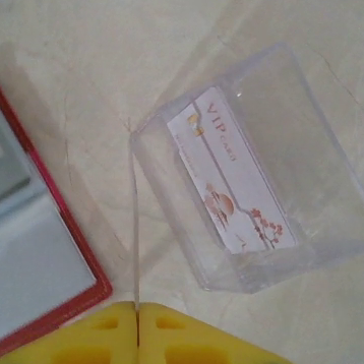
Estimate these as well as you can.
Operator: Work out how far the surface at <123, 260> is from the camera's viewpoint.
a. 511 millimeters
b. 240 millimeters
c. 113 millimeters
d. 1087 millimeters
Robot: b. 240 millimeters
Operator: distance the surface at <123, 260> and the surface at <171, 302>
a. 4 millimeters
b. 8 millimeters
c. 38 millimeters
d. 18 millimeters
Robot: c. 38 millimeters
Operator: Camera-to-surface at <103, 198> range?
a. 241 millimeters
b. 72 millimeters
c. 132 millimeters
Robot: a. 241 millimeters
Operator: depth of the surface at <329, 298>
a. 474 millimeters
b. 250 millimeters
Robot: b. 250 millimeters
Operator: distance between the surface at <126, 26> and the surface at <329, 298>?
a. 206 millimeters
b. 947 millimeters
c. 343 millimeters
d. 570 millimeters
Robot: a. 206 millimeters
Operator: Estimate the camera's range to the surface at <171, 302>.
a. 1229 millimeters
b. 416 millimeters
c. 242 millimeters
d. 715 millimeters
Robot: c. 242 millimeters
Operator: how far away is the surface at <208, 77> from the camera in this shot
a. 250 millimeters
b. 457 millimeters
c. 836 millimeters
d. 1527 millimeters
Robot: a. 250 millimeters
